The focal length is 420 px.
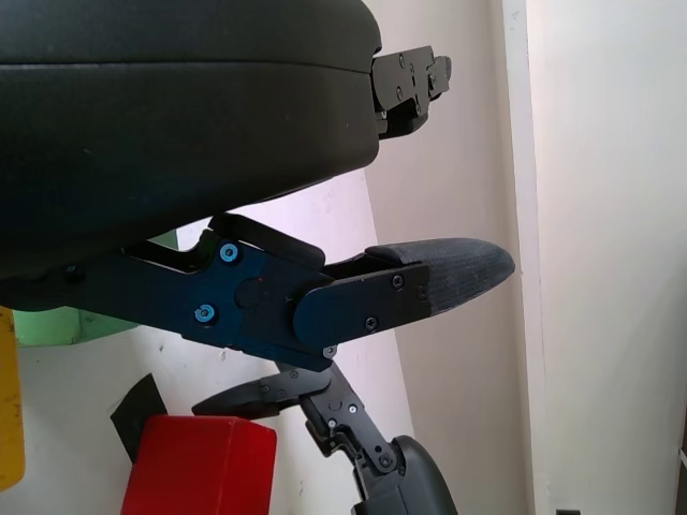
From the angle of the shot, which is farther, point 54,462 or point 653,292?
point 653,292

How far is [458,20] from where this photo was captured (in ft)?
1.461

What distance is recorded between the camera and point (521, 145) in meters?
0.443

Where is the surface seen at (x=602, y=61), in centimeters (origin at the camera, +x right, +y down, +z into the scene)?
(29.7, -21.9, 47.6)

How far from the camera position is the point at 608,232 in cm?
53.6

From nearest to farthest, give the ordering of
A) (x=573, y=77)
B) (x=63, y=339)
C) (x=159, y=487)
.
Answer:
(x=63, y=339) < (x=159, y=487) < (x=573, y=77)

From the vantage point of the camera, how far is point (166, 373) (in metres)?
0.199

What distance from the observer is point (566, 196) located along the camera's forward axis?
20.97 inches

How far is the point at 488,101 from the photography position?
0.466 meters

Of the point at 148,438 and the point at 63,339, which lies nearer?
the point at 63,339

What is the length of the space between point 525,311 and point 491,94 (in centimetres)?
25.6

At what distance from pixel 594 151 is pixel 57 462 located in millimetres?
579

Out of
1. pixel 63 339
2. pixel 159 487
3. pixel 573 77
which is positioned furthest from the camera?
pixel 573 77

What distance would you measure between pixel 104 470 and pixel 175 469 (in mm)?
26

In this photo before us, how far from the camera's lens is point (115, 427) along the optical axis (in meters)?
0.170

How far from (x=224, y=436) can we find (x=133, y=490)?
0.142 feet

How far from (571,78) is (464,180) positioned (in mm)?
170

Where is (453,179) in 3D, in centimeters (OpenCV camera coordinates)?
(13.4, -8.9, 50.5)

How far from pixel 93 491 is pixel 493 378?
526 millimetres

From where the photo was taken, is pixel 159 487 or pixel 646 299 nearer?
pixel 159 487

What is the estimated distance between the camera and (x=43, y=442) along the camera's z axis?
0.143m

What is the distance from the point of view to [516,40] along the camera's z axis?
41.1 centimetres

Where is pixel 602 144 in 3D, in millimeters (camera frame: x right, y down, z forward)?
(315, -132, 504)
